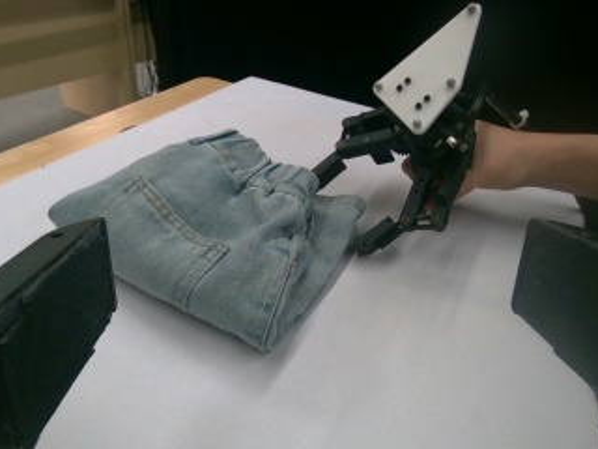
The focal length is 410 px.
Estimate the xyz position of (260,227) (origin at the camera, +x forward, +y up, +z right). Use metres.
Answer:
(0.260, -0.002, -0.025)

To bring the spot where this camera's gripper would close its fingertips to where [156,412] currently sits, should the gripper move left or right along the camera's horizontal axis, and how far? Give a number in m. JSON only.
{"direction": "left", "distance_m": 0.080}

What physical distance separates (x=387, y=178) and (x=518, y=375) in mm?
240

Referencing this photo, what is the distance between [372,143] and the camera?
347 millimetres

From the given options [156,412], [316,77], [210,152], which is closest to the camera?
[156,412]

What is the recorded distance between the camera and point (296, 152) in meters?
0.483

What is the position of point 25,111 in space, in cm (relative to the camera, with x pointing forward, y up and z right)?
(204.8, 60.4, -145.9)

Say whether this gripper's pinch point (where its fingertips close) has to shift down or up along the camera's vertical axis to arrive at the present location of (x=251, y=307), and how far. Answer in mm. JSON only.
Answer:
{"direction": "down", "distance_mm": 45}

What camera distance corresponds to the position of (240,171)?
1.040ft

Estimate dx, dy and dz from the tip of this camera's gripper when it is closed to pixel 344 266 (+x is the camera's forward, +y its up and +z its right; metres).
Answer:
(0.219, -0.032, 0.035)

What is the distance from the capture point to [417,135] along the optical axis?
30.4 cm

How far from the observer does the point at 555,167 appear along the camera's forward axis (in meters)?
0.353

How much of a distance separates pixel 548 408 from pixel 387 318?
10.4 centimetres

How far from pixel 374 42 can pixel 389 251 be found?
836mm

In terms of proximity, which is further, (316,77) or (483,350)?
(316,77)

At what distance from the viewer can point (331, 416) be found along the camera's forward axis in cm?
22.9

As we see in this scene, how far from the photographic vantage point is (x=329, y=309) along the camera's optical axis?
0.960ft

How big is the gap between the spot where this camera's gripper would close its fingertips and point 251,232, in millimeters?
150

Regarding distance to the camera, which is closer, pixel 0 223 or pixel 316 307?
pixel 316 307

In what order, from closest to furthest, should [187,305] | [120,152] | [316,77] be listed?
[187,305], [120,152], [316,77]

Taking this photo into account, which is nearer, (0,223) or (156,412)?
(156,412)

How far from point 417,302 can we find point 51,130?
2143mm

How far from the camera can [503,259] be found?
359mm

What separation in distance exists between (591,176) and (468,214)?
0.329ft

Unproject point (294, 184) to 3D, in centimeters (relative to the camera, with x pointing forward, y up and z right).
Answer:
(30.4, 3.0, -0.4)

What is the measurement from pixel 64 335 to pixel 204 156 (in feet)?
0.826

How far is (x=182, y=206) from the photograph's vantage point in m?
0.275
